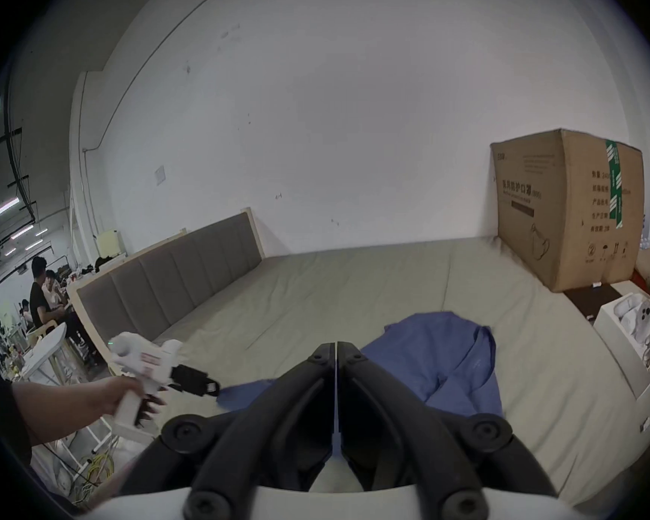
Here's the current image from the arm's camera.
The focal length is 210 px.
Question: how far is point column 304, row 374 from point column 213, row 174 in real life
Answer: Approx. 173.3 cm

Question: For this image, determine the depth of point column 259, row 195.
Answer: Approx. 134.7 cm

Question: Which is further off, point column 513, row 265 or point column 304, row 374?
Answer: Point column 513, row 265

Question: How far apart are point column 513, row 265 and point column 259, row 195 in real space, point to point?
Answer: Approx. 145.6 cm

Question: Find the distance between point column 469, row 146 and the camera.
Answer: Approx. 81.0 cm

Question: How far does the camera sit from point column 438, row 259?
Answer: Approx. 83.2 cm

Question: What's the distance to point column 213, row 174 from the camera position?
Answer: Approx. 141.5 cm

